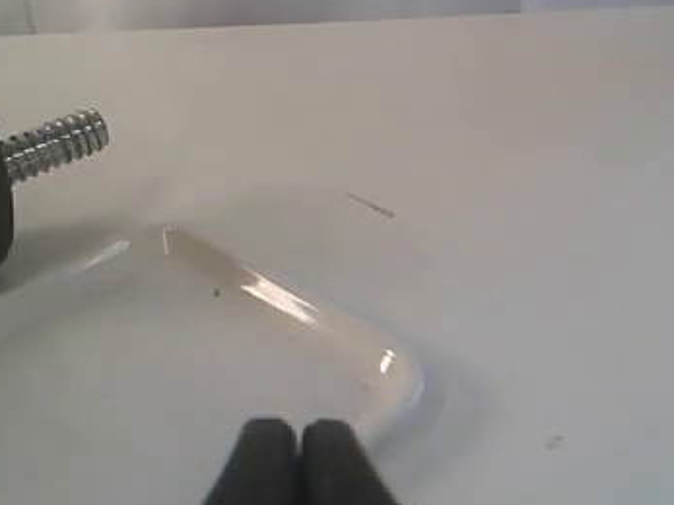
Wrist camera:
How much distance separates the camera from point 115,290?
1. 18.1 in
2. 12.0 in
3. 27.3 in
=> 1
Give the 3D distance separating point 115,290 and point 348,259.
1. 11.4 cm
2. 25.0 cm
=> 1
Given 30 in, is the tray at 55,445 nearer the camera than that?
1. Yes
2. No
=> 1
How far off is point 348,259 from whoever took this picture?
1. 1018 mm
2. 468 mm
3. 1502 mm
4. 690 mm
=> 2
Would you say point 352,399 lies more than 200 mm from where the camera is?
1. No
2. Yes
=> 2
